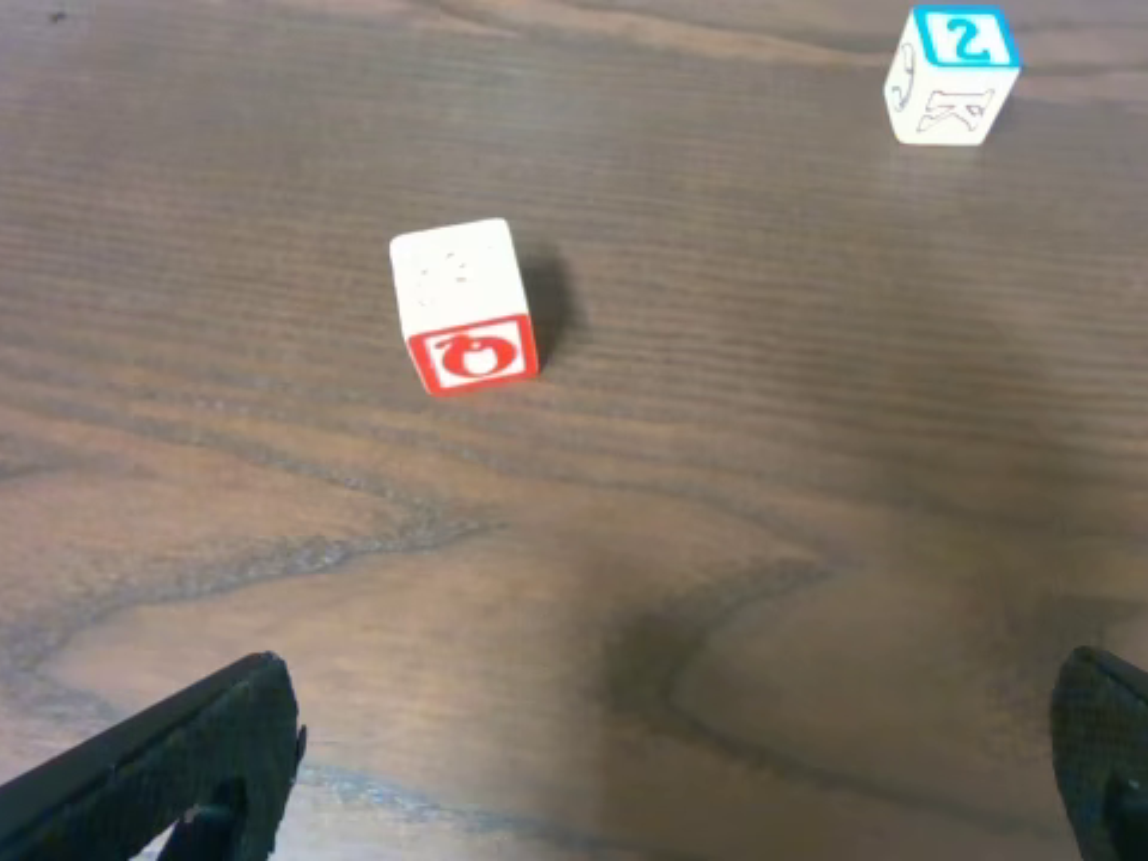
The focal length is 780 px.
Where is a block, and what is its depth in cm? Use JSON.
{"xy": [953, 72], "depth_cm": 23.2}
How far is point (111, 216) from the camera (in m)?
0.228
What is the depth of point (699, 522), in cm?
19.3
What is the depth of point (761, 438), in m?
0.204
